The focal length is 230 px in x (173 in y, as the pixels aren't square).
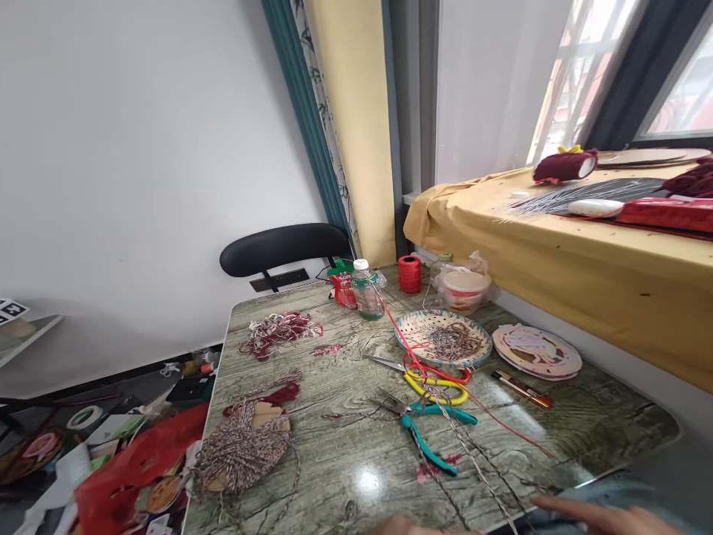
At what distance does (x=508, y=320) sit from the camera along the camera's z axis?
569mm

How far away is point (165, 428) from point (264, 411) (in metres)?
0.77

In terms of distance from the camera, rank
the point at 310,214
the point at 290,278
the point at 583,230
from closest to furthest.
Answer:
the point at 583,230 < the point at 310,214 < the point at 290,278

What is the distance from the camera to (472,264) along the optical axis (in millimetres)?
512

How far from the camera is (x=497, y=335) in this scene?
1.602 ft

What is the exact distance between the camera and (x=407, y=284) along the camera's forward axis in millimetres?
662

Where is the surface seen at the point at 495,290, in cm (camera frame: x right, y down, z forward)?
(34.4, 7.7, 59.5)

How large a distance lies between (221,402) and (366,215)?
2.208 feet

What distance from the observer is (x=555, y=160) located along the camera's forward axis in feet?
1.71

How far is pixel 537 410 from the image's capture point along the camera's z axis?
1.252ft

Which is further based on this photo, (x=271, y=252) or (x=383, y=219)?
(x=271, y=252)

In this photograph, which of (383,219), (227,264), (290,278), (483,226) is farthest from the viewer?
(290,278)

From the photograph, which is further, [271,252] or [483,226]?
[271,252]

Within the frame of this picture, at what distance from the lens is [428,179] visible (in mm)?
608

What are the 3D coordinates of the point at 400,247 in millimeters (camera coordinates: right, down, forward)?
(154, -93, 836)

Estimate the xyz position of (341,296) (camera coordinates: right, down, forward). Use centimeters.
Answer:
(-4.3, 10.4, 64.0)

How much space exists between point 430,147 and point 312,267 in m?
0.78

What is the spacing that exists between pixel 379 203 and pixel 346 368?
1.816ft

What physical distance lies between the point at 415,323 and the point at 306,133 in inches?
30.52

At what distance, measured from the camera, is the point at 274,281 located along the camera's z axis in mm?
1070

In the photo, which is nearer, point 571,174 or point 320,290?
point 571,174

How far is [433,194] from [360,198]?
0.615 feet

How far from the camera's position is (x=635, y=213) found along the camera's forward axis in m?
0.32
